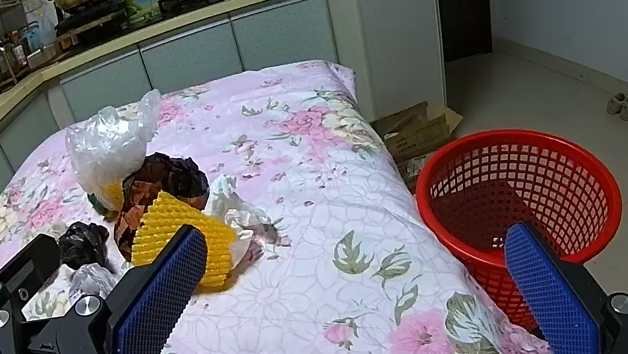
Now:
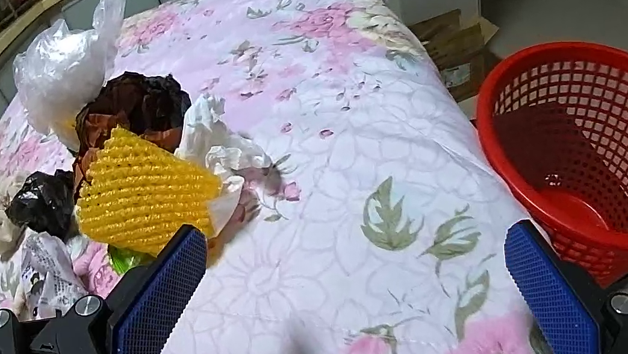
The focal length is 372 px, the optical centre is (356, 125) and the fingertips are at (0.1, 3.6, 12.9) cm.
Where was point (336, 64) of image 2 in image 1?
[315, 155]
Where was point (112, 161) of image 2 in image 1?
[159, 214]
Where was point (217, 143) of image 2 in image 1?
[233, 207]
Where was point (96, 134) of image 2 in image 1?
[139, 196]
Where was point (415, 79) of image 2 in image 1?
[372, 166]
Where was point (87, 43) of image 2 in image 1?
[136, 128]
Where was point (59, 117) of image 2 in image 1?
[104, 182]
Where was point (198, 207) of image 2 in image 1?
[222, 247]
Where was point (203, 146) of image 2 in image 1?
[223, 209]
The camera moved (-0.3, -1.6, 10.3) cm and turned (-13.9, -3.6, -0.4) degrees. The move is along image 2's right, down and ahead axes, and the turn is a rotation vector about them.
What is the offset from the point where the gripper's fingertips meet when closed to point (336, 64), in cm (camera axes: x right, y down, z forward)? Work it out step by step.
Match in image 1: (315, 155)
Lens distortion: small
Without the rotation = (315, 155) rotated by (13.9, 3.6, 0.4) degrees = (338, 64)
Shift in x = 338 − 336 = 2 px, too small to triangulate
Estimated depth ≈ 29.6 cm
Right of the camera = (x − centre x) × depth ÷ focal length = (336 − 356) × 29.6 ÷ 372 = -1.6 cm
Down from the camera = (y − centre y) × depth ÷ focal length = (64 − 125) × 29.6 ÷ 372 = -4.9 cm
From the fingertips = (right, down, depth) − fingertips = (-1.6, -4.9, 29.6) − (0.1, 3.6, 12.9) = (-1.7, -8.5, 16.7) cm
Would the fingertips close on that exact spot? no
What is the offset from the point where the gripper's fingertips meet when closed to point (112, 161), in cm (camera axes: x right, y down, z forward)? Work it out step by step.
Match in image 1: (159, 214)
Lens distortion: too large to triangulate
Estimated depth ≈ 17.2 cm
Right of the camera ≈ -13.5 cm
Down from the camera ≈ 2.0 cm
From the fingertips = (right, down, depth) − fingertips = (-13.5, 2.0, 17.2) − (0.1, 3.6, 12.9) = (-13.6, -1.6, 4.3) cm
Would the fingertips close on that exact spot? no
